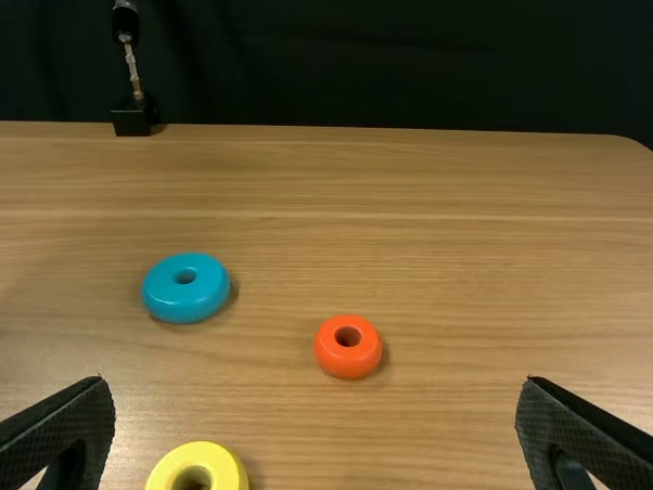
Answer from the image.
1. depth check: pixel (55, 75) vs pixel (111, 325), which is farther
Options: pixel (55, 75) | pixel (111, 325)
pixel (55, 75)
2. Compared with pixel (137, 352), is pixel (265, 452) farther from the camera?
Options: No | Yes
No
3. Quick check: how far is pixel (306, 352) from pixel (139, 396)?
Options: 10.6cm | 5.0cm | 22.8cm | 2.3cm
10.6cm
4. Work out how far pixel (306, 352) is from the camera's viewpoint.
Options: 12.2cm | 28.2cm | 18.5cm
28.2cm
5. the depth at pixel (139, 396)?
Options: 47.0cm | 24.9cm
24.9cm
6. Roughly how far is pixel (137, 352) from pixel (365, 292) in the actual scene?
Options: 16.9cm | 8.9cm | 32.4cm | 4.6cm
16.9cm
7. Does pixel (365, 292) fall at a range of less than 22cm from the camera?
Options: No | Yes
No
